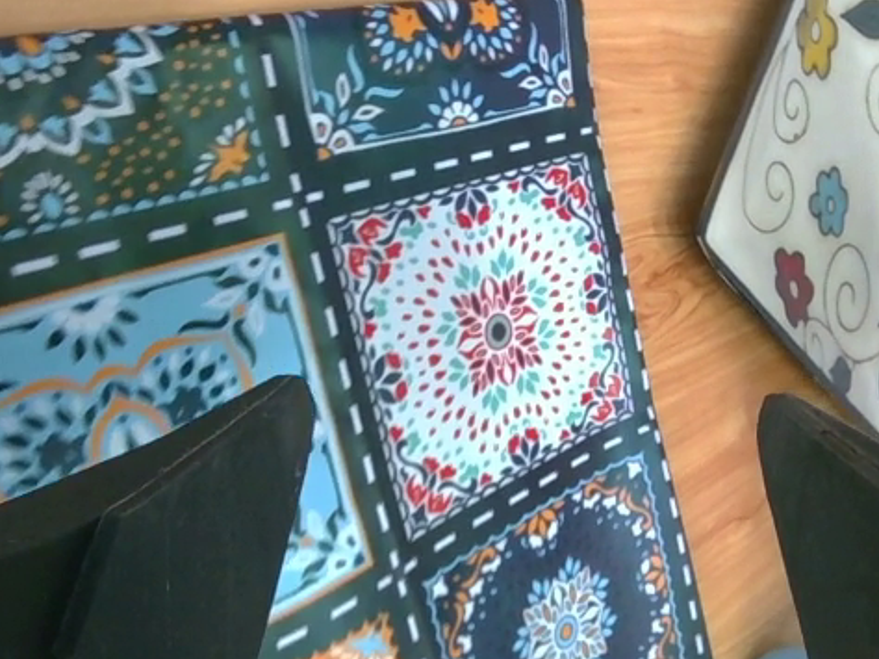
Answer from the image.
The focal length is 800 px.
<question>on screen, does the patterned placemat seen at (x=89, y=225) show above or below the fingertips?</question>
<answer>Above.</answer>
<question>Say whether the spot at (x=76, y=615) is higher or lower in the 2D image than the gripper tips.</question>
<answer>Lower.</answer>
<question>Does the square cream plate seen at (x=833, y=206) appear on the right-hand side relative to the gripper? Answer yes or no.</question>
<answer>Yes.</answer>
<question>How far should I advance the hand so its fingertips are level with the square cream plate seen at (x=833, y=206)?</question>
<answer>21.8 centimetres.</answer>
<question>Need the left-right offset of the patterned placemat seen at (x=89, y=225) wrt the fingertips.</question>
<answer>Left: 10.8 centimetres.</answer>
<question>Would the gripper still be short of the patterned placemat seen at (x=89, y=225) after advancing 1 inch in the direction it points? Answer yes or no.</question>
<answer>Yes.</answer>
